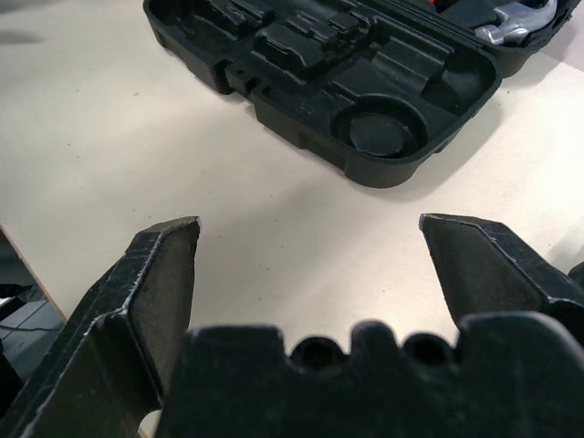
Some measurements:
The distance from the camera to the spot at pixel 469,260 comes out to 7.9 cm.
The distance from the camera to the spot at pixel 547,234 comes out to 20.4 cm.
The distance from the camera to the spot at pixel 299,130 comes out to 22.3 cm.
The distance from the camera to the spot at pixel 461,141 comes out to 24.2 cm.
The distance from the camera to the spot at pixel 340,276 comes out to 18.7 cm.
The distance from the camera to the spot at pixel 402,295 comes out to 18.2 cm.
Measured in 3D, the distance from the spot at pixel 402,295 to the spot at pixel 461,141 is 12.3 cm.
